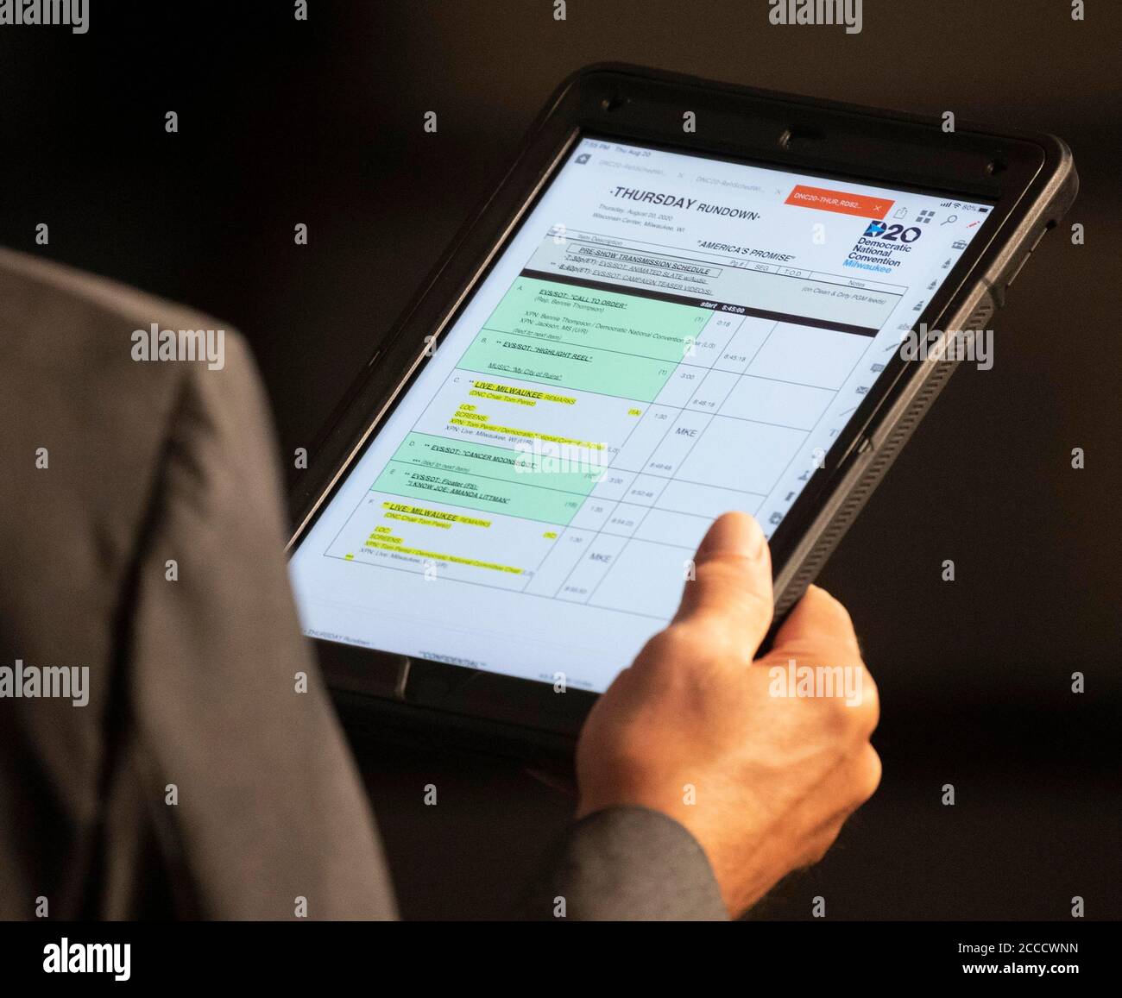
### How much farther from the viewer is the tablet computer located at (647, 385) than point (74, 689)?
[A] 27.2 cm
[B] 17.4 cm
[A] 27.2 cm

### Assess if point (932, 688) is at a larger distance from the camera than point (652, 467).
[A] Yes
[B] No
[A] Yes

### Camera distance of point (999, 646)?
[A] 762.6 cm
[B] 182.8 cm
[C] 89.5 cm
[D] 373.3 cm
[C] 89.5 cm

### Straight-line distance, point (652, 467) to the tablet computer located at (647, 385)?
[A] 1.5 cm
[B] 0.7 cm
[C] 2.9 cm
[C] 2.9 cm

